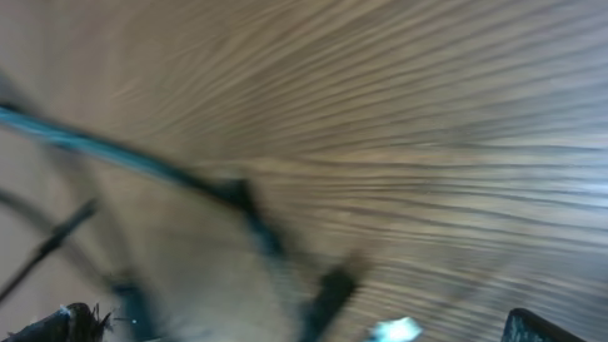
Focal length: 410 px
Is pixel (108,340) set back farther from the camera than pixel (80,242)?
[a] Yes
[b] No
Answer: b
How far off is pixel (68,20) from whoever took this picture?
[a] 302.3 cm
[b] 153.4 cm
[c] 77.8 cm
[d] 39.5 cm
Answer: c
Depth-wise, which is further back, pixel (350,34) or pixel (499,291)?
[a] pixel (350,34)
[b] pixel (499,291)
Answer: a
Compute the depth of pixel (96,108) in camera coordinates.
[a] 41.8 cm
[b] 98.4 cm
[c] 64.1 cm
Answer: c
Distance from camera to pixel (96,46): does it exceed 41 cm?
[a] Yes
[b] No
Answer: a
